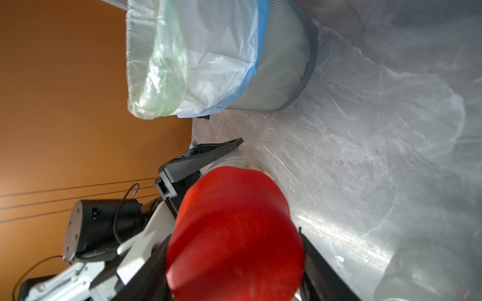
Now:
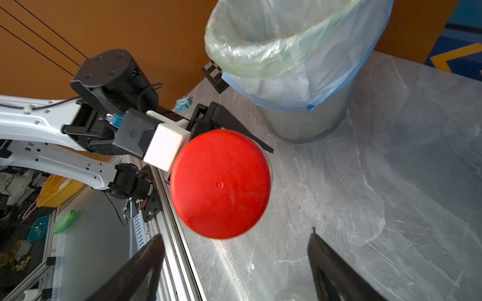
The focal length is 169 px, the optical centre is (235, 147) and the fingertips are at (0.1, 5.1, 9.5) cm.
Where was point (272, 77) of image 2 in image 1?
[187, 88]
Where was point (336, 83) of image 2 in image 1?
[255, 23]
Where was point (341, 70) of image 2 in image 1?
[246, 7]
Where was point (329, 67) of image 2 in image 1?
[224, 22]
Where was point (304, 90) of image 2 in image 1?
[230, 64]
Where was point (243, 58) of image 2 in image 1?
[149, 102]
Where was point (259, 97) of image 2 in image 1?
[210, 106]
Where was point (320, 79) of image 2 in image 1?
[232, 40]
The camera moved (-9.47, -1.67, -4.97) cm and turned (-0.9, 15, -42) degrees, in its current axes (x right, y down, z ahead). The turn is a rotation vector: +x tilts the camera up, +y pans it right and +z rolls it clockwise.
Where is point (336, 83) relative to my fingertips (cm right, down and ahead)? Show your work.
Match in image 1: (255, 23)
Lens distortion: small, but non-square pixels can throw off triangulation
Estimated depth ≈ 26.1 cm
Right of the camera ≈ 15.5 cm
Down from the camera ≈ -9.1 cm
Offset = (right, down, depth) − fingertips = (15.5, -9.1, 26.1) − (0.1, 5.1, 9.5) = (15.4, -14.2, 16.6) cm
Would the fingertips close on that exact spot? no
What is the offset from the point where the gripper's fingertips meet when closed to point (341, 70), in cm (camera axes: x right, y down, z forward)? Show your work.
Match in image 1: (246, 7)
Lens distortion: small, but non-square pixels can throw off triangulation
Estimated depth ≈ 24.9 cm
Right of the camera ≈ 15.6 cm
Down from the camera ≈ -10.5 cm
Offset = (right, down, depth) − fingertips = (15.6, -10.5, 24.9) − (0.1, 5.1, 9.5) = (15.5, -15.6, 15.4) cm
Would the fingertips close on that exact spot? no
